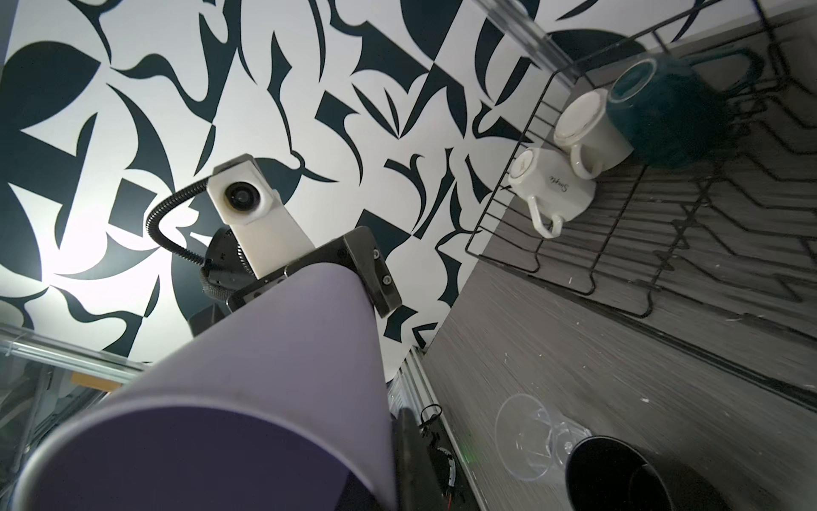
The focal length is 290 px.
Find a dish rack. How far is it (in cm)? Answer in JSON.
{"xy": [699, 238], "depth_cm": 32.2}
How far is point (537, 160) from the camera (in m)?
0.409
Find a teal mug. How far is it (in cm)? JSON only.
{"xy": [668, 110], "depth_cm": 29.6}
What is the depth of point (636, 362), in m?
0.333
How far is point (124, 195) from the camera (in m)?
0.548
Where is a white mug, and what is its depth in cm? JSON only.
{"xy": [557, 196], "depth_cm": 42.0}
